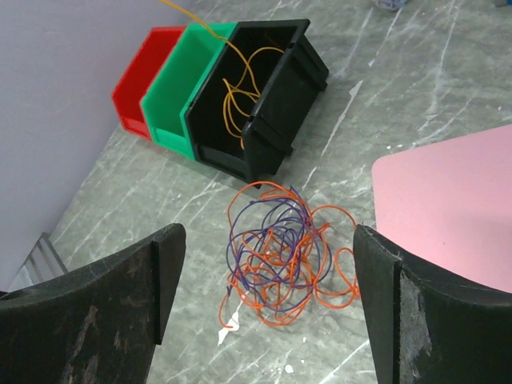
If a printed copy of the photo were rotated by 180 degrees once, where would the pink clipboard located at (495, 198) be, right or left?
left
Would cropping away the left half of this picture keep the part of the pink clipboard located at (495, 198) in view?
yes
